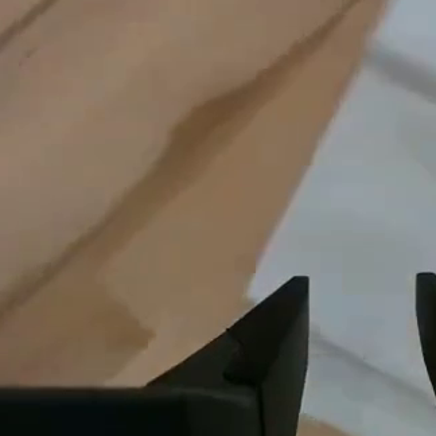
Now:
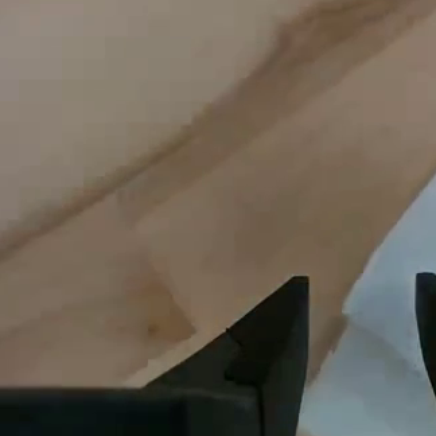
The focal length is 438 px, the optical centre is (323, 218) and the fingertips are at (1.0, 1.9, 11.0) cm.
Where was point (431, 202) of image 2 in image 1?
[299, 214]
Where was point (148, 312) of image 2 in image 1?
[116, 329]
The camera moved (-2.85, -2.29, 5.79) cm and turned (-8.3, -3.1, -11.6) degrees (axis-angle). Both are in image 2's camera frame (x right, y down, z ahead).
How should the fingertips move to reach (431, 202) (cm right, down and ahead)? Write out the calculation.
Same point in image 1: (299, 214)
Lens distortion: small
Corrected for the turn = (299, 214) rotated by (8.3, 3.1, 11.6) degrees = (330, 148)
Parallax in x = 330 - 431 = -101 px
Pixels from centre = 330 - 323 = 7 px
Depth = (focal length * move right - pixels from centre * move ahead) / parallax = (438 * (-2.85) - 7 * 5.79) / (-101) = (-1248.3 - 40.53) / (-101) = -1288.83 / (-101) = 12.8 cm
Right of the camera = (x - centre x) * depth / focal length = (431 - 323) * 12.8 / 438 = 3.2 cm
Down from the camera = (y - centre y) * depth / focal length = (202 - 218) * 12.8 / 438 = -0.5 cm
From the fingertips = (right, down, depth) - fingertips = (3.2, -0.5, 12.8) - (1.0, 1.9, 11.0) = (2.2, -2.4, 1.8) cm
Would closing now pinch that exact spot? no
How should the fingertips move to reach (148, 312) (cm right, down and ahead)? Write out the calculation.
Same point in image 1: (116, 329)
Lens distortion: small
Corrected for the turn = (116, 329) rotated by (8.3, 3.1, 11.6) degrees = (137, 223)
Parallax in y = 223 - 312 = -89 px
Pixels from centre = 223 - 218 = 5 px
Depth = (focal length * move down - pixels from centre * move ahead) / parallax = (438 * (-2.29) - 5 * 5.79) / (-89) = (-1003.02 - 28.95) / (-89) = -1031.97 / (-89) = 11.6 cm
Right of the camera = (x - centre x) * depth / focal length = (148 - 323) * 11.6 / 438 = -4.6 cm
Down from the camera = (y - centre y) * depth / focal length = (312 - 218) * 11.6 / 438 = 2.5 cm
From the fingertips = (right, down, depth) - fingertips = (-4.6, 2.5, 11.6) - (1.0, 1.9, 11.0) = (-5.6, 0.6, 0.6) cm
Would closing now pinch that exact spot? no
